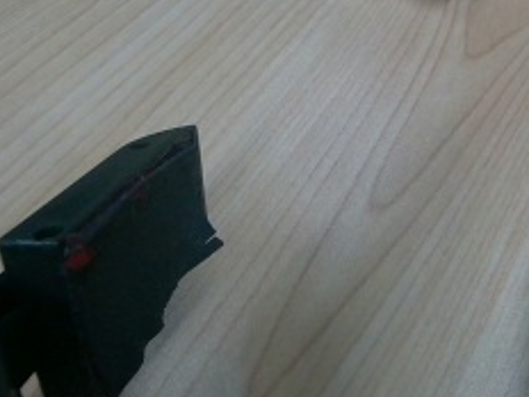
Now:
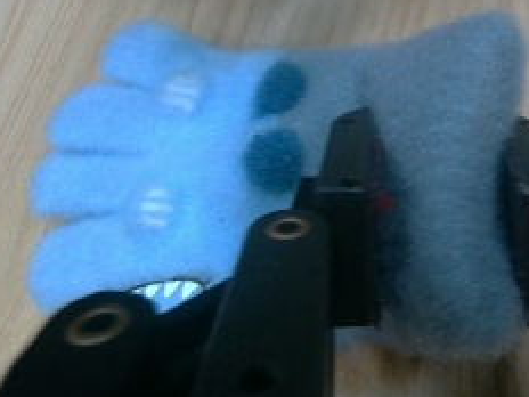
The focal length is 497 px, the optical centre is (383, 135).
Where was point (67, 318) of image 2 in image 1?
on the gripper
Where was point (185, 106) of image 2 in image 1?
out of view
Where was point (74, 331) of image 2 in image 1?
on the gripper
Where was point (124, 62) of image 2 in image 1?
out of view
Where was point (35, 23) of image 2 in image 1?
out of view
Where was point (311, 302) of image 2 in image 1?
on the gripper
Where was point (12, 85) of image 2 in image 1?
out of view
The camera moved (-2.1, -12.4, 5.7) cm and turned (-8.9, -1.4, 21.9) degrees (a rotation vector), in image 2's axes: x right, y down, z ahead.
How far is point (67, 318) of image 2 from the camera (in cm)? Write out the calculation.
Match in image 1: it moves with the camera, so can't triangulate
Depth ~ 5.7 cm
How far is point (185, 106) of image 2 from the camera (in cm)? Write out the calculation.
Match in image 1: out of view, so can't triangulate
Depth ~ 11.3 cm
